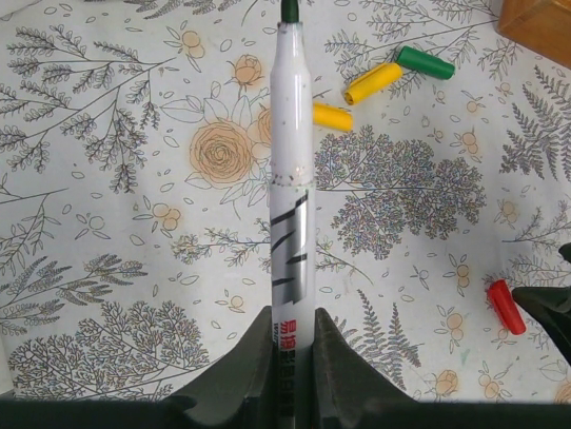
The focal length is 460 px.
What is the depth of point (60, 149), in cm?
25.8
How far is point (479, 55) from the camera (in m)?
0.332
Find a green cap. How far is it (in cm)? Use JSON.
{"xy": [413, 58], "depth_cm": 30.7}
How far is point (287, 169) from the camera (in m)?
0.090
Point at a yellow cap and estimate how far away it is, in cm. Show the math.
Position in the image: (376, 79)
Opposite edges: (344, 98), (399, 66)
Size in the image = √((399 - 344)² + (98 - 66)²) = 64 px
Physical size ≈ 4.3 cm
Depth = focal length · physical size / size in the image = 460 · 4.3 / 64 = 30.9 cm
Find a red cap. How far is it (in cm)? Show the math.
Position in the image: (496, 294)
Opposite edges: (493, 282), (517, 334)
Size in the image = √((517 - 493)² + (334 - 282)²) = 57 px
Physical size ≈ 4.2 cm
Depth = focal length · physical size / size in the image = 460 · 4.2 / 57 = 33.9 cm
